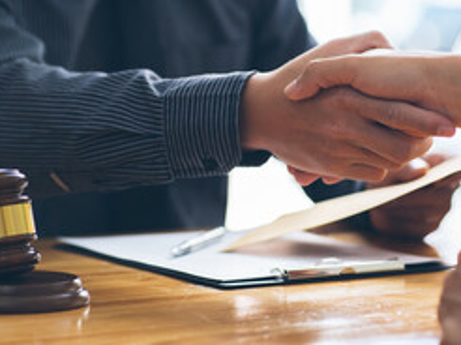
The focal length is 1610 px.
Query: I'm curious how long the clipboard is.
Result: ~0.33 m
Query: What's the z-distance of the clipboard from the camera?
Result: ~1.41 m
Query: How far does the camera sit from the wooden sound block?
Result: ~1.22 m
